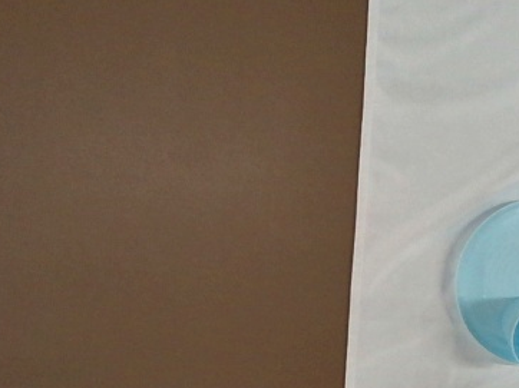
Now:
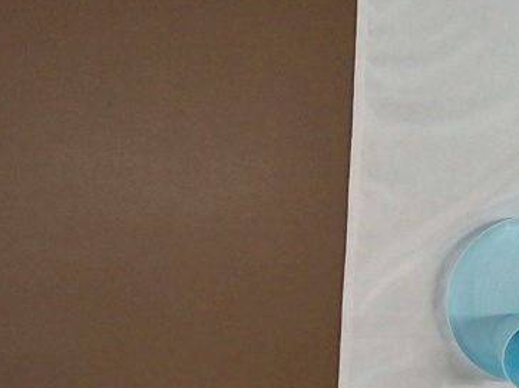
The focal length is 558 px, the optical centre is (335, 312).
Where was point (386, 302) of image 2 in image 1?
[395, 284]
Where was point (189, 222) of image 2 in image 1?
[199, 202]
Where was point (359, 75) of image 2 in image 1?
[370, 55]
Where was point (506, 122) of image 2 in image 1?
[517, 104]
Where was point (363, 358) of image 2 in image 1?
[371, 340]
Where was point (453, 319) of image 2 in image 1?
[462, 302]
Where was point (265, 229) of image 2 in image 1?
[275, 209]
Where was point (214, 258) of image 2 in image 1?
[223, 238]
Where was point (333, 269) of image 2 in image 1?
[342, 250]
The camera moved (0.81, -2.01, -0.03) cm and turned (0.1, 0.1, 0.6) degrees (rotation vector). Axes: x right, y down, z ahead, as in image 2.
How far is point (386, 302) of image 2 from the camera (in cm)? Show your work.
Same point in image 1: (395, 284)
Lens distortion: small
With the camera's turn undone = (395, 284) rotated by (-0.1, -0.1, -0.6) degrees = (394, 284)
Disparity in y = 284 − 302 = -18 px
Pixels from centre = 284 − 312 = -28 px
Depth = (focal length × move down − pixels from centre × move ahead) / disparity = (558 × (-2.01) − (-28) × (-0.03)) / (-18) = (-1121.58 − 0.84) / (-18) = -1122.42 / (-18) = 62.4 cm
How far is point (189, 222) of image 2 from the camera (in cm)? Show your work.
Same point in image 1: (199, 202)
Lens distortion: small
With the camera's turn undone = (199, 202) rotated by (-0.1, -0.1, -0.6) degrees = (197, 204)
Disparity in y = 204 − 222 = -18 px
Pixels from centre = 204 − 312 = -108 px
Depth = (focal length × move down − pixels from centre × move ahead) / disparity = (558 × (-2.01) − (-108) × (-0.03)) / (-18) = (-1121.58 − 3.24) / (-18) = -1124.82 / (-18) = 62.5 cm
